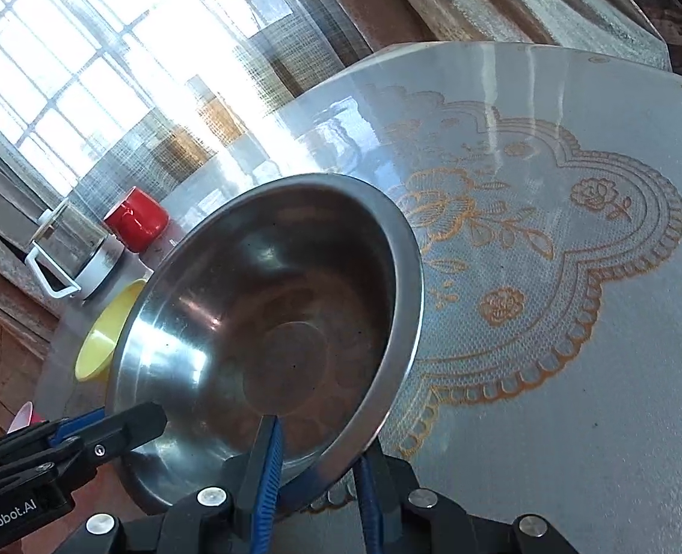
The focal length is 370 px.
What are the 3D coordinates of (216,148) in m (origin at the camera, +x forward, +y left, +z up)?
(0.983, 0.351, 0.380)

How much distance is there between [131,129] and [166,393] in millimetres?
1150

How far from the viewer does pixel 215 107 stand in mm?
922

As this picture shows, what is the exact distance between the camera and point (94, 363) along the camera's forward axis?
292 millimetres

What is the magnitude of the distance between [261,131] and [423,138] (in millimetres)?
442

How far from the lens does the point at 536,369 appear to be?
0.131 metres

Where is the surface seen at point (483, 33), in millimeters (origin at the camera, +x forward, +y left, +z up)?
(677, -336, 578)

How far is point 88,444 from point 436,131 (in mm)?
339

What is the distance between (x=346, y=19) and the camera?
2.714ft

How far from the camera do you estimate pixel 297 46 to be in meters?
0.899

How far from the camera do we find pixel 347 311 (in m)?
0.179

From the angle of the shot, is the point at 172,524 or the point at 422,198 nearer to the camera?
the point at 172,524

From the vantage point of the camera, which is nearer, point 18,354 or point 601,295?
point 601,295

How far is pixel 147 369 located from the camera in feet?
0.596

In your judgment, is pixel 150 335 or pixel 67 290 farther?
pixel 67 290

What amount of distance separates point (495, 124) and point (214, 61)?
34.92 inches

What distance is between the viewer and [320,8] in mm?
840

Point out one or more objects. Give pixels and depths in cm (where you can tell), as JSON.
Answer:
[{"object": "red mug", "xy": [138, 221], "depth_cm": 51.0}, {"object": "wide steel bowl", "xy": [276, 329], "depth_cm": 19.7}, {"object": "yellow bowl", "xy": [108, 341]}, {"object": "glass kettle", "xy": [75, 251]}]
